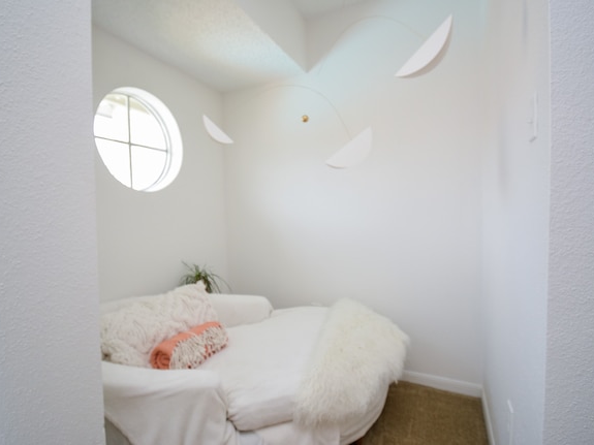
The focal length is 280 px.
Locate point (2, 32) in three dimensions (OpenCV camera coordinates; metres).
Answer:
(-0.52, -0.33, 0.49)

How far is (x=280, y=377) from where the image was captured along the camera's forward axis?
1.39m

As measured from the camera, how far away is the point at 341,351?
1503 mm

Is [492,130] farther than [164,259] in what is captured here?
No

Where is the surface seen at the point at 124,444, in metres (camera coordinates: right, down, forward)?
(-0.67, 0.86, 1.09)

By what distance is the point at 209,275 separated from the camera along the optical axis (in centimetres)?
246

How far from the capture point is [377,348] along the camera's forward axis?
163cm

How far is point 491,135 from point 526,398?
1333mm

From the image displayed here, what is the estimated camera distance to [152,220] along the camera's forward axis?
2.17 metres

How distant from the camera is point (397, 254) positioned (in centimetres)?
217

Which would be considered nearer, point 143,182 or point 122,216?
point 122,216

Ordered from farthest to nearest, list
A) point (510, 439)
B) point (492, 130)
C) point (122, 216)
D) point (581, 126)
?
point (122, 216) → point (492, 130) → point (510, 439) → point (581, 126)

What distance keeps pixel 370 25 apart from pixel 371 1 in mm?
187

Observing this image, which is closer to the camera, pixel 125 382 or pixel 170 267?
pixel 125 382

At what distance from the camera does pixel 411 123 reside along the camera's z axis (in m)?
2.09

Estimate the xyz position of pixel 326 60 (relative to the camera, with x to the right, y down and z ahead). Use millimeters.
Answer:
(249, -1357, 2371)

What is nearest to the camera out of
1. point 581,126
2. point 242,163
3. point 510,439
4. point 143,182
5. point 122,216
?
point 581,126

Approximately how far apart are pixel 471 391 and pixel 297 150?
2.24 m

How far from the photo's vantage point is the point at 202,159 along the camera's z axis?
2.61 meters

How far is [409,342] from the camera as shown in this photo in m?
1.97

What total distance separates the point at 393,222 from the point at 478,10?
150cm

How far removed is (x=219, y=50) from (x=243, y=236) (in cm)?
159

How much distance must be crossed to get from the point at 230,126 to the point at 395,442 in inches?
109
